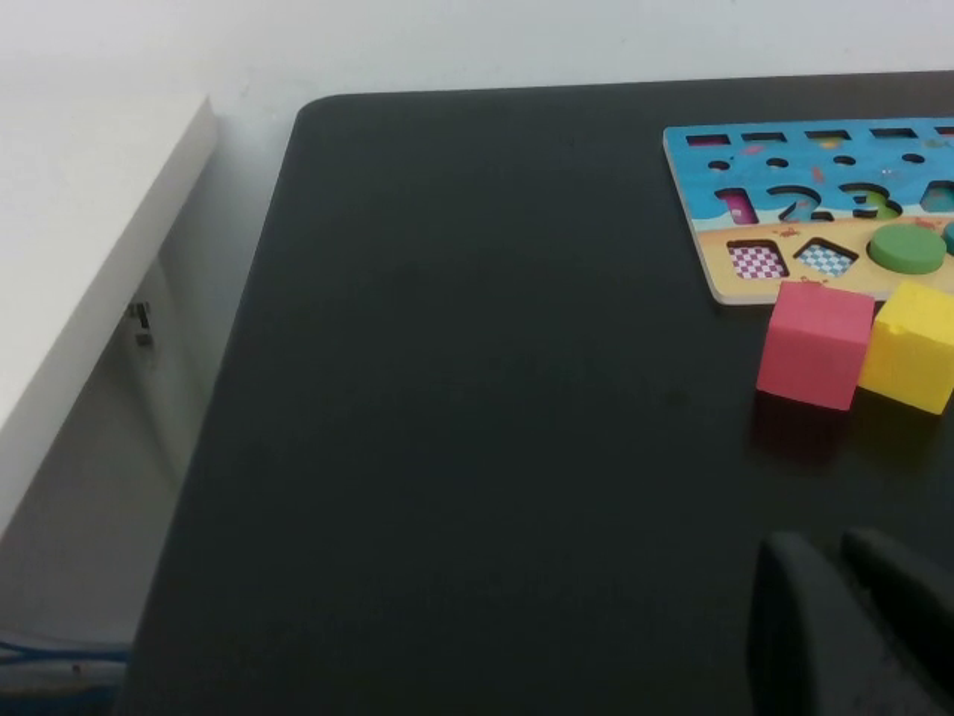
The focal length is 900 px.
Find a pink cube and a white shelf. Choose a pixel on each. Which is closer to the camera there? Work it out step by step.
Pink cube: at (813, 343), depth: about 38.3 cm
White shelf: at (76, 254), depth: about 47.8 cm
Comparison: 38.3 < 47.8
Closer to the camera: pink cube
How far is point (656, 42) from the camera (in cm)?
65.3
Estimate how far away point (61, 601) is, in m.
0.89
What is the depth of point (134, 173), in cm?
54.9
